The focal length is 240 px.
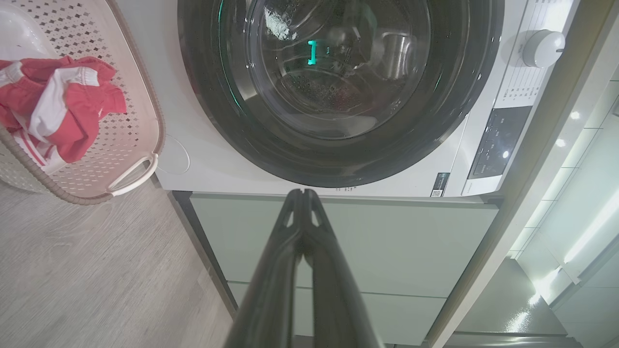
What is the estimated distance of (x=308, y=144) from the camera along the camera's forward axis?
487 millimetres

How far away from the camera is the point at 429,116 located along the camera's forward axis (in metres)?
0.42

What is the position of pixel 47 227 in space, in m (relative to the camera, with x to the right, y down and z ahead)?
(-0.464, 0.079, 0.392)

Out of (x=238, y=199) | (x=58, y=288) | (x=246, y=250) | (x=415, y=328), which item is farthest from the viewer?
(x=415, y=328)

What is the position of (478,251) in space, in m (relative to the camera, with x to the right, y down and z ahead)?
(0.484, 0.195, 0.670)

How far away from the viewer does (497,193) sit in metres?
0.57

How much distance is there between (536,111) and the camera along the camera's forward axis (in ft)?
1.49

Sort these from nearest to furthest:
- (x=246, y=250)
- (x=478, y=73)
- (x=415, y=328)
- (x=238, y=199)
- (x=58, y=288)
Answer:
1. (x=478, y=73)
2. (x=58, y=288)
3. (x=238, y=199)
4. (x=246, y=250)
5. (x=415, y=328)

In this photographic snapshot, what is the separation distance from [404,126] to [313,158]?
0.605 feet

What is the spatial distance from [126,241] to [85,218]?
0.12 meters

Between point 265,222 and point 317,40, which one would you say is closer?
point 317,40

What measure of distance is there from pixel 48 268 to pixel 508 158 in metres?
0.92

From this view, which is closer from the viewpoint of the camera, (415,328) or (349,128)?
(349,128)

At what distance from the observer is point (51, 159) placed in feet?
1.16

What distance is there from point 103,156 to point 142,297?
404mm

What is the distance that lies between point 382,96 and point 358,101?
0.154 feet

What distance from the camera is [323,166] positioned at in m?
0.50

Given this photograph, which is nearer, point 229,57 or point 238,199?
point 229,57

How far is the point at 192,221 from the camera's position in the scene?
29.29 inches

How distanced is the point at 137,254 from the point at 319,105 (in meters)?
0.59

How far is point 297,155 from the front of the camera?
0.49m

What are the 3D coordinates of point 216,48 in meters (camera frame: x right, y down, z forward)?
(-0.156, -0.226, 0.389)

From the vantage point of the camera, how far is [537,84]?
0.41 m
